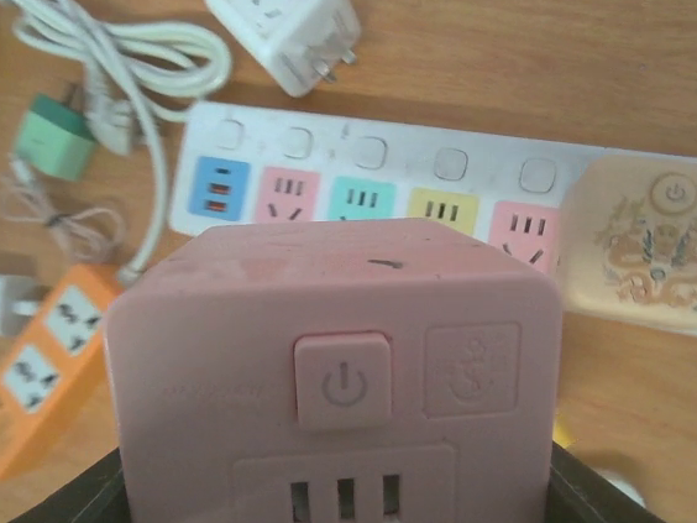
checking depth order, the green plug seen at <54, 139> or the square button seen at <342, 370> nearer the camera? Should be the square button.
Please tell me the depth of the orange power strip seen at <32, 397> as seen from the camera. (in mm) Somewhere near 305 mm.
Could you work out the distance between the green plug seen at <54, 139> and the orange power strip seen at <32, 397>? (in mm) Approximately 167 mm.
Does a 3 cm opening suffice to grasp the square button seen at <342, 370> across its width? yep
